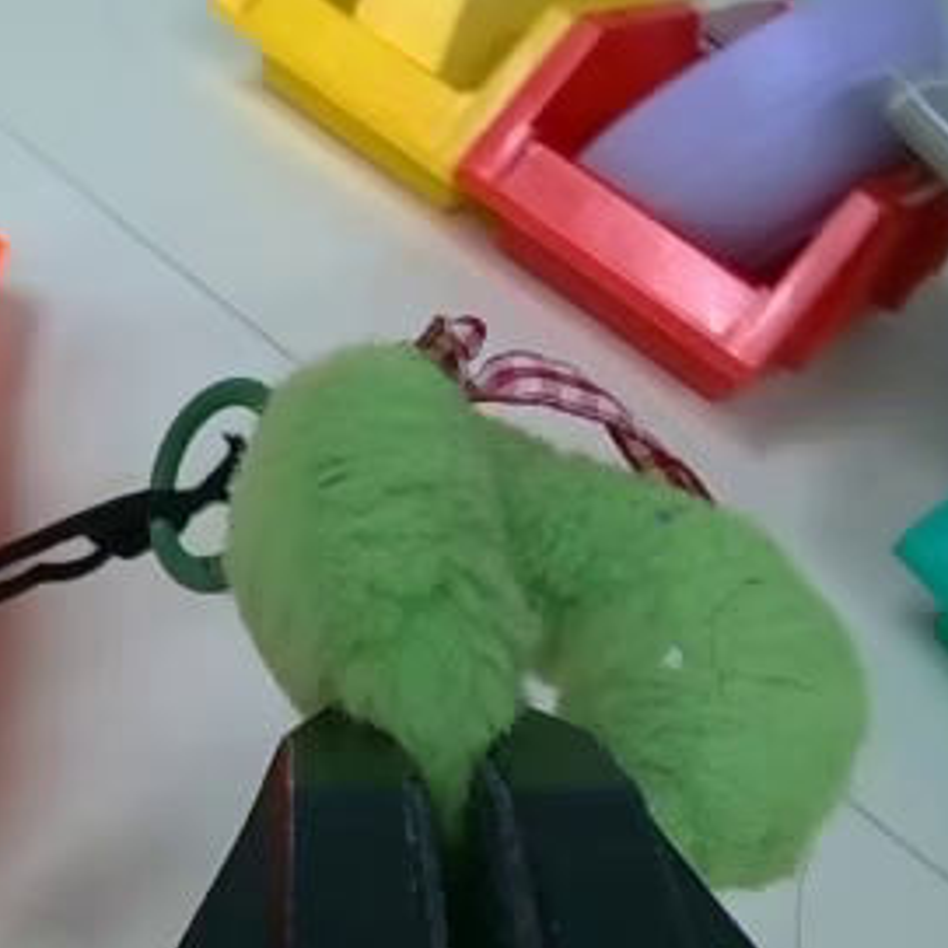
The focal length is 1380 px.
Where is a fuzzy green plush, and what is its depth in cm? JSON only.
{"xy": [425, 557], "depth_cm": 9.6}
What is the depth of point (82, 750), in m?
0.28
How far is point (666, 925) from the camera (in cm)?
7.0
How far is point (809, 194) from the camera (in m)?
0.42
